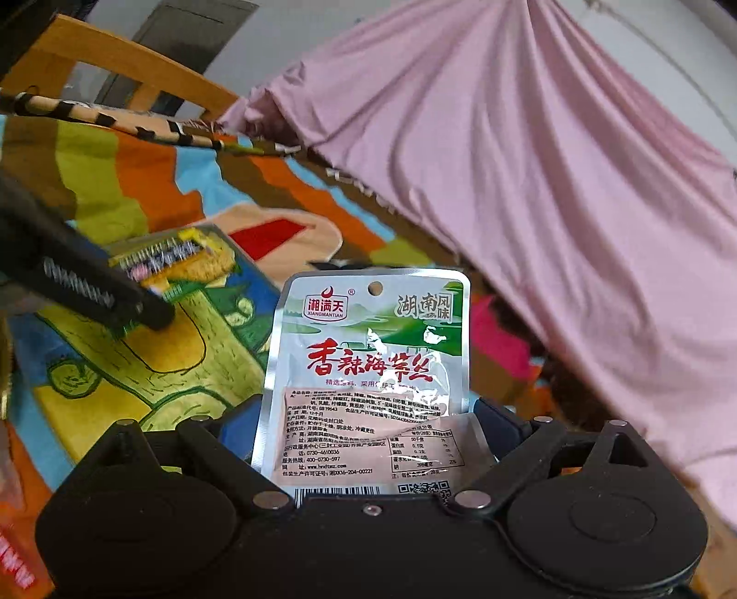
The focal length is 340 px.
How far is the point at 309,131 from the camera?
2.079ft

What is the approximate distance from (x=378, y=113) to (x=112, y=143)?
56.7cm

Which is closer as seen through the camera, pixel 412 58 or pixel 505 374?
pixel 505 374

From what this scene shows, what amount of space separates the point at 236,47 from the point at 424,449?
1463 millimetres

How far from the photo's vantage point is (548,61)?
0.548m

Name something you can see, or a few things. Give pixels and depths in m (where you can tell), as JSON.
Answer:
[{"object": "biscuit packet", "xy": [170, 257], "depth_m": 0.190}, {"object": "corn bag", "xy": [153, 349], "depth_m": 0.241}, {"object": "wooden bed rail", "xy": [115, 60]}]

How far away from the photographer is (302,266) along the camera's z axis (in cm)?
38.4

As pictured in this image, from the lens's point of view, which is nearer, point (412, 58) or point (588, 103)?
point (588, 103)

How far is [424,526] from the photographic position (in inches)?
1.98

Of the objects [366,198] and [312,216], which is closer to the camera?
[312,216]

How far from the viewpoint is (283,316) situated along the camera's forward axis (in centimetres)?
15.5

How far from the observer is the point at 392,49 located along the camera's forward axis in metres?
0.648

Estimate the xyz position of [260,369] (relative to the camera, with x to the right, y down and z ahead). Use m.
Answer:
(-0.104, 0.048, 0.304)

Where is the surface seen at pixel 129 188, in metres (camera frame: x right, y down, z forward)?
(-0.269, -0.142, 0.290)

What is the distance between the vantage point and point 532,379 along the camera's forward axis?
0.452 meters

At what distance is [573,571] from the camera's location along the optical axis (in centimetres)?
3.3

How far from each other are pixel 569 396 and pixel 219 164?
685mm

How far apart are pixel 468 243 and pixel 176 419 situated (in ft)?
1.558
